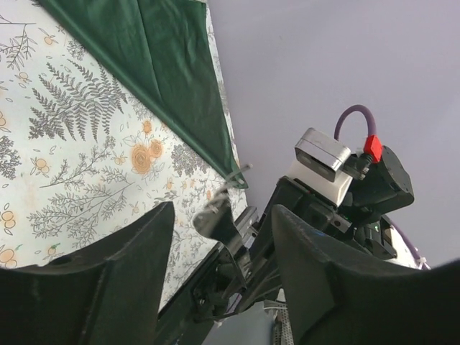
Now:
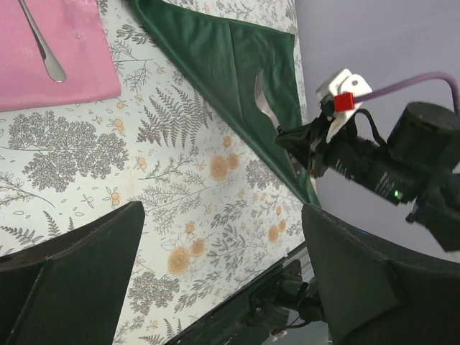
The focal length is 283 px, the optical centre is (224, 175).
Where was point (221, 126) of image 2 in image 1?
[138, 110]
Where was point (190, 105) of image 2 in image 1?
[98, 85]
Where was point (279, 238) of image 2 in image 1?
hidden
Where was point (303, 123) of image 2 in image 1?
[222, 100]
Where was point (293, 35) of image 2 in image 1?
[204, 4]
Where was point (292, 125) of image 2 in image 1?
[213, 102]
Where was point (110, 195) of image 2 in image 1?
[0, 215]
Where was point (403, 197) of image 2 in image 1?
moved
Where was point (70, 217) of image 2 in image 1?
out of view
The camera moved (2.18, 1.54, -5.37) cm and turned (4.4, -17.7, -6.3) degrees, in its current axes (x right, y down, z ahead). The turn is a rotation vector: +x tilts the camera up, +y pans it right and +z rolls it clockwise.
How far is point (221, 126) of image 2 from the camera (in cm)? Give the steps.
Same point in image 1: (138, 110)
Lens distortion: small
With the camera's turn undone = (138, 110) rotated by (-4.4, 17.7, 6.3) degrees = (234, 131)
Parallax in x = 234 - 221 = 13 px
Pixels from centre = 234 - 224 = 10 px
Depth = (focal length * move right - pixels from centre * move ahead) / parallax = (283 * 2.18 - 10 * (-5.37)) / 13 = (616.94 - (-53.7)) / 13 = 670.64 / 13 = 51.6 cm
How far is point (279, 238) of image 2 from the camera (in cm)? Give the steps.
Same point in image 1: hidden, so can't triangulate
Depth: about 64.2 cm
